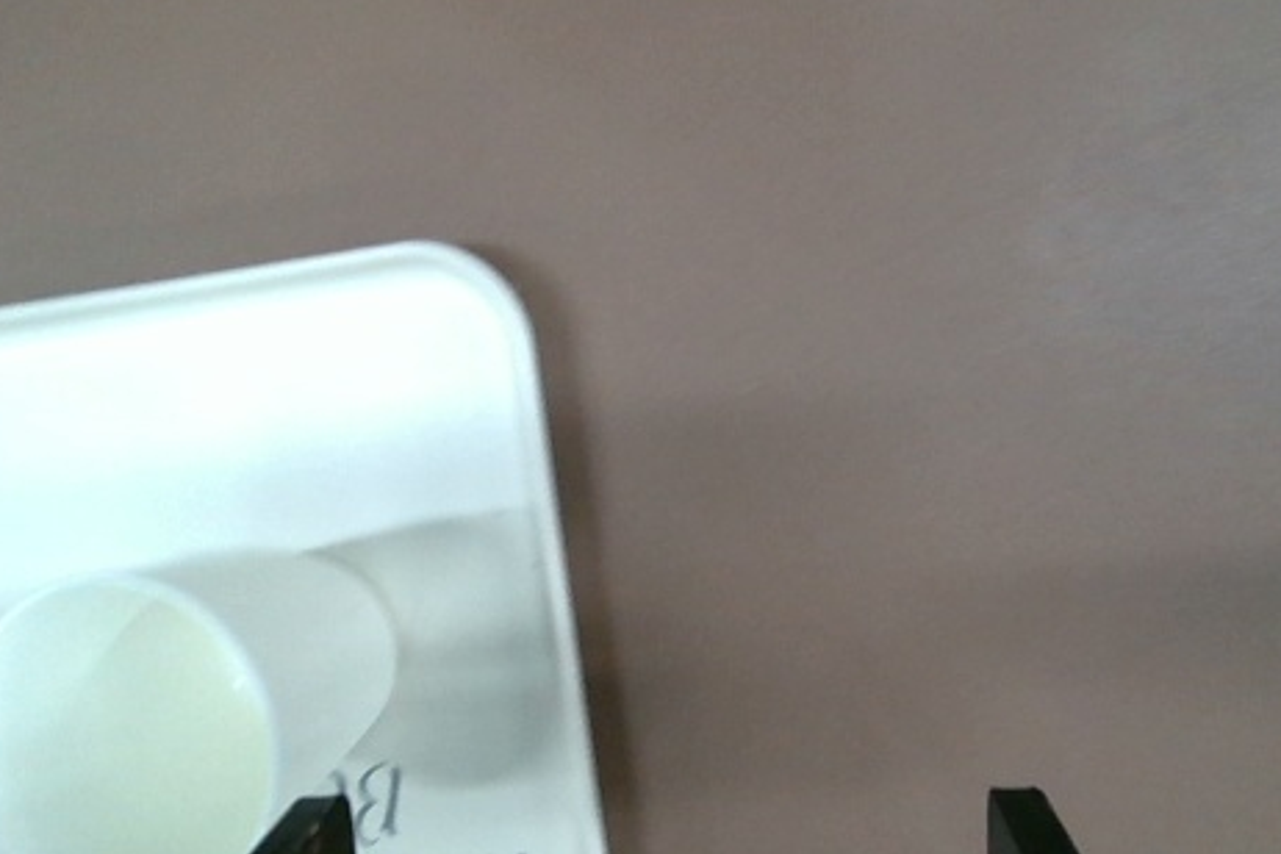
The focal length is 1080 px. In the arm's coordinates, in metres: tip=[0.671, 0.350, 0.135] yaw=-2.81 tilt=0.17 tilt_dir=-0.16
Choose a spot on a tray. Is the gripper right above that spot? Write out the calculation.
Tray: pixel (264, 414)
Where the gripper would land: (771, 615)
Offset right in the picture ≈ -0.148 m
Offset up in the picture ≈ 0.056 m
Picture right, in the arm's axes = (cos(yaw), sin(yaw)) = (cos(-2.81), sin(-2.81)) = (-0.946, -0.326)
Picture up, in the arm's axes = (-sin(yaw), cos(yaw)) = (0.326, -0.946)
Move = offset right × picture right + offset up × picture up = -0.148 × (-0.946, -0.326) + 0.056 × (0.326, -0.946) = (0.158, -0.005) m
Goal = tip + move = (0.671, 0.350) + (0.158, -0.005) = (0.829, 0.345) m
Length of the move = √(0.158² + (-0.005)²) = 0.158 m
Lined up (within 0.02 m)? 0.158 ≥ 0.02, so no
